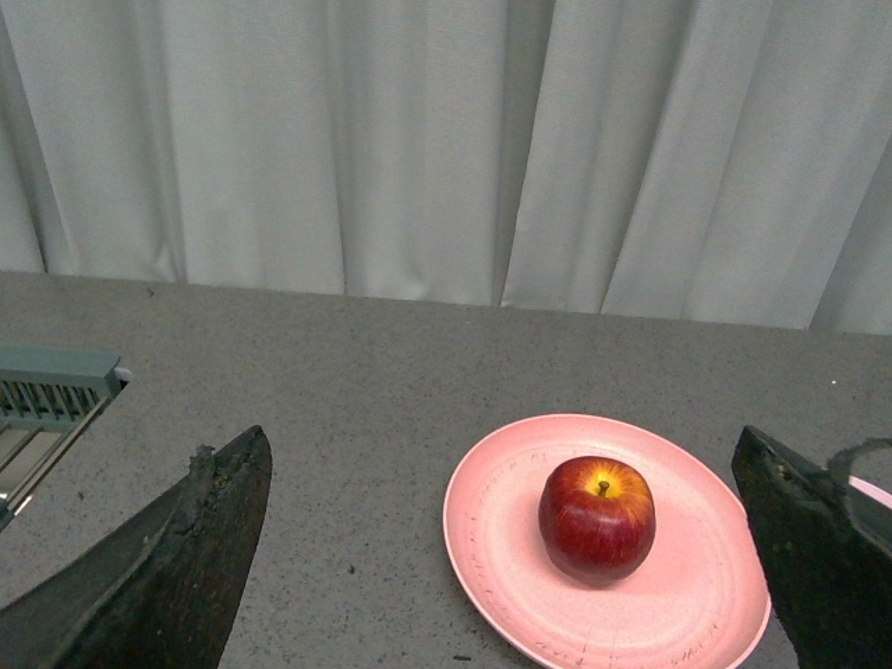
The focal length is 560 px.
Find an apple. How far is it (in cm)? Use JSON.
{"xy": [595, 502], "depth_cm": 35.6}
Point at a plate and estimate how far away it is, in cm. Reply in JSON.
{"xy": [694, 605], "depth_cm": 37.3}
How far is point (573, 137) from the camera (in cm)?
58.5
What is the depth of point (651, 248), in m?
0.652
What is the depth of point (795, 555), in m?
0.083
